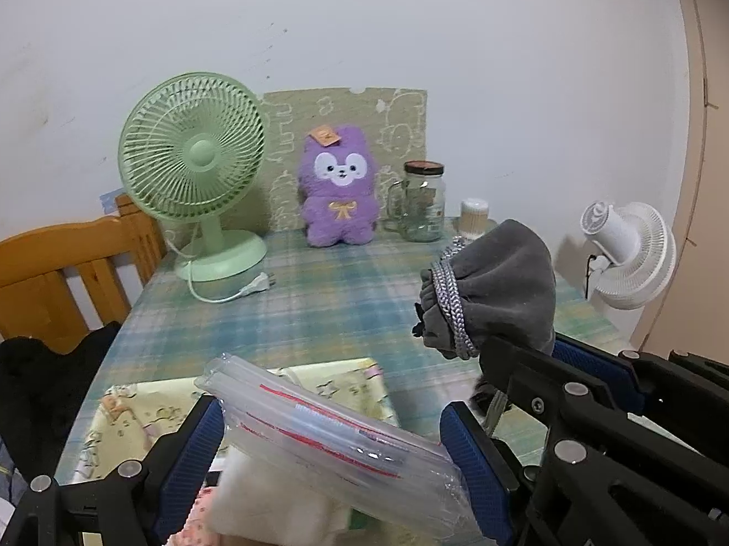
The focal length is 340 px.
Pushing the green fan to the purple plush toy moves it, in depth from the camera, farther
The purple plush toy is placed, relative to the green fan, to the right in this shot.
